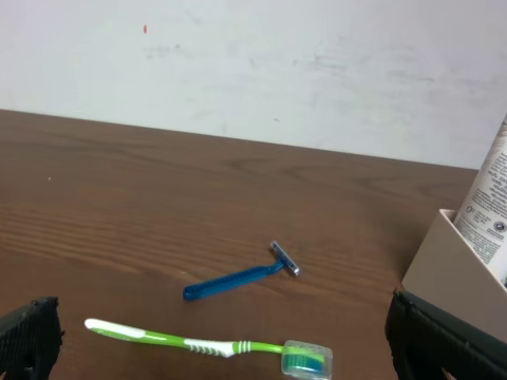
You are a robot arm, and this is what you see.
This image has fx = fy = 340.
Determine which is closer to the fingertips between the green toothbrush located at (306, 358) and the white tube located at (504, 217).

the green toothbrush

The gripper needs to line up with the blue razor located at (222, 284); what side-to-side move does that take? No need to be exact. Don't use digits.

right by six millimetres

How far must the end effector move forward until its tips are level with the blue razor located at (222, 284)? No need to be exact. Don't use digits.

one hundred seventy-six millimetres

